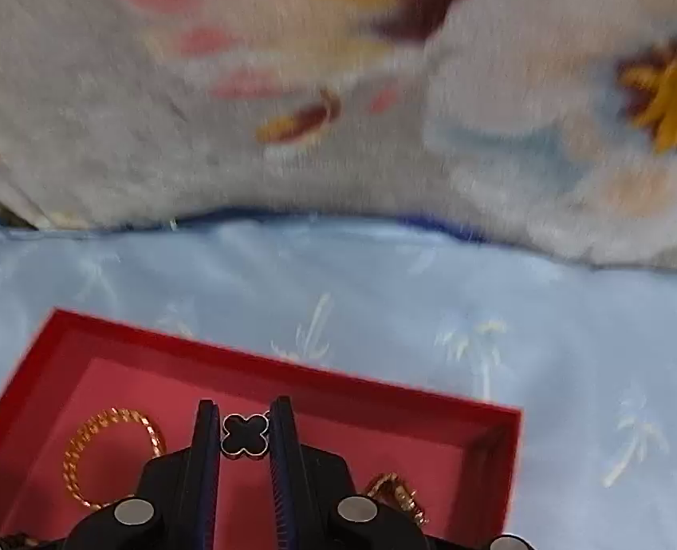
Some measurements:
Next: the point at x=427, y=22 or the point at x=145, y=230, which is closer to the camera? the point at x=427, y=22
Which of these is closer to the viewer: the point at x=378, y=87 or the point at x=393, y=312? the point at x=378, y=87
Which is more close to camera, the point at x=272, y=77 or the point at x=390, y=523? the point at x=390, y=523
